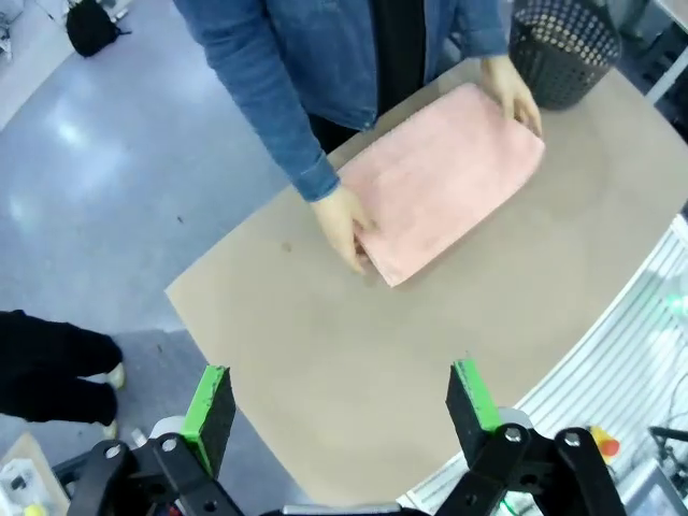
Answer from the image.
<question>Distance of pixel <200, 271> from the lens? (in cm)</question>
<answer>75.3 centimeters</answer>
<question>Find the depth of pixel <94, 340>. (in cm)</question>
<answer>142.7 centimeters</answer>
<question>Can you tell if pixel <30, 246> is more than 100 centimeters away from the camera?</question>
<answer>Yes</answer>
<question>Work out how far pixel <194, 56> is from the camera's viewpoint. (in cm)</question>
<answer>203.7 centimeters</answer>
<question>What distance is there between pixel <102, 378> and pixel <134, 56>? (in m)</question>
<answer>2.055 meters</answer>
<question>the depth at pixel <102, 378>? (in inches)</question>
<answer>62.6 inches</answer>
